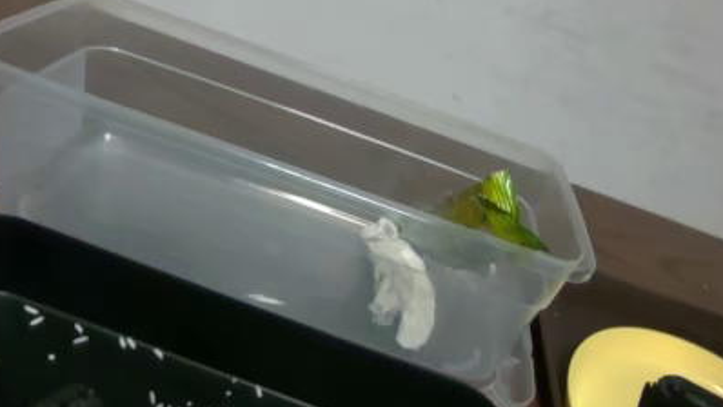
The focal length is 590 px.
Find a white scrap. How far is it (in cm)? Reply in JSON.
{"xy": [404, 289], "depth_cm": 29.7}
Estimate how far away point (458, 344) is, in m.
0.316
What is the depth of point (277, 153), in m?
0.400
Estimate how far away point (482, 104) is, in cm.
58.8
